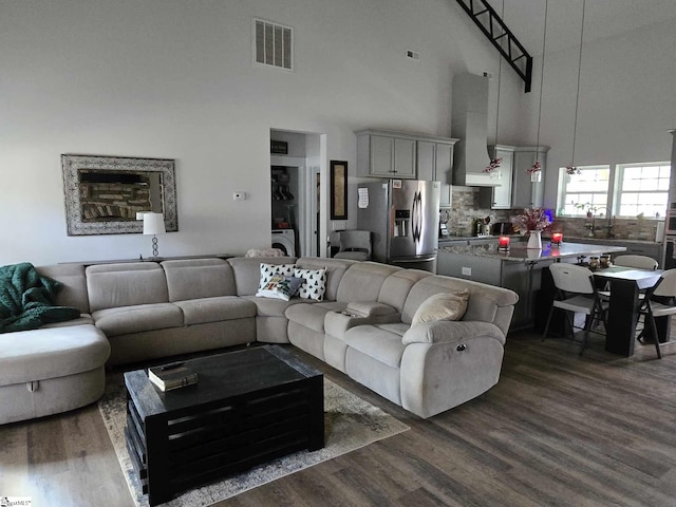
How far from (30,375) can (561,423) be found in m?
3.48

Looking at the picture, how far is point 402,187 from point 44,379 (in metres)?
4.85

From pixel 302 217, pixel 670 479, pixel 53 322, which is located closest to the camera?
pixel 670 479

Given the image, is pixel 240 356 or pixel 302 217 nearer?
pixel 240 356

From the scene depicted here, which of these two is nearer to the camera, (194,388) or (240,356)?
(194,388)

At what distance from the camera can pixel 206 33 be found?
5.48 m

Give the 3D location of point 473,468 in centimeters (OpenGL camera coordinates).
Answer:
(75, -118, -253)

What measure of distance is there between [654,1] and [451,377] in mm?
6879

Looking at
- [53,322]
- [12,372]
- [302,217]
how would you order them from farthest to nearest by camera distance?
[302,217], [53,322], [12,372]

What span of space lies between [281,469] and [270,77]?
4.96m

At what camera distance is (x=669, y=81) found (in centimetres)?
684

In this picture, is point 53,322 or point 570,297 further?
point 570,297

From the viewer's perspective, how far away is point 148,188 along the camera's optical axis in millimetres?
5305

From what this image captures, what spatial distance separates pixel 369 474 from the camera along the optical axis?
2473 mm

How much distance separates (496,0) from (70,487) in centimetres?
867

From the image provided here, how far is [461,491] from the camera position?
233 cm

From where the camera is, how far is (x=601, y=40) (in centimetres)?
761

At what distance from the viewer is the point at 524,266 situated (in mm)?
4965

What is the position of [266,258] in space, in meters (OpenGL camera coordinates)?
(-0.82, -0.05, -5.29)

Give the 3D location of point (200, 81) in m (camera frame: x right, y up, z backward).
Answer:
(-1.65, 2.05, -5.50)

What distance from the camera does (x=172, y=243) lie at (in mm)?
5516

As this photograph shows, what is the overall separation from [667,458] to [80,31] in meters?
6.13

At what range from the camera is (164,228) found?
495cm
